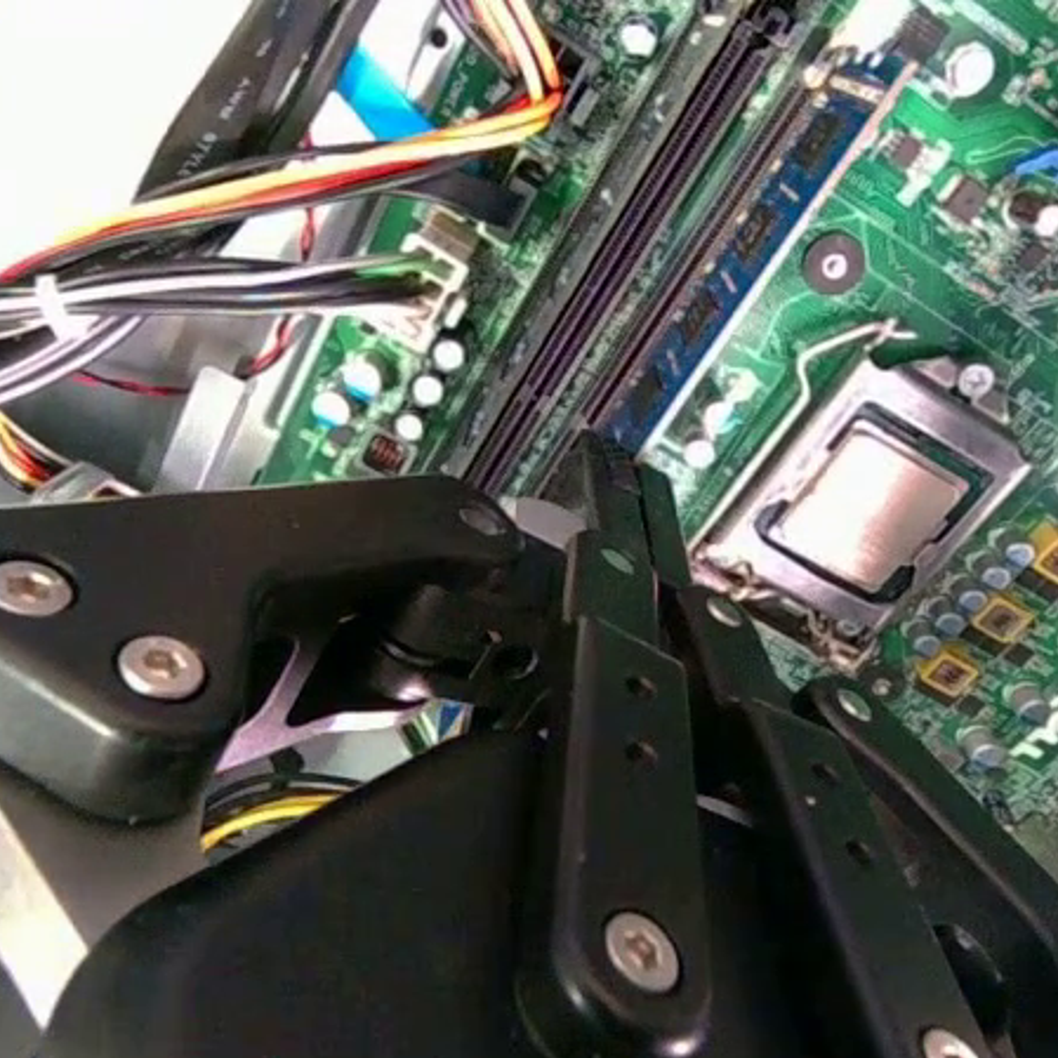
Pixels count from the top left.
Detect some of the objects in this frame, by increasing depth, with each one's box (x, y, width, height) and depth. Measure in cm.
black cable sleeve: [139, 0, 203, 198], 11.8 cm
blue RAM stick: [608, 59, 297, 391], 17.7 cm

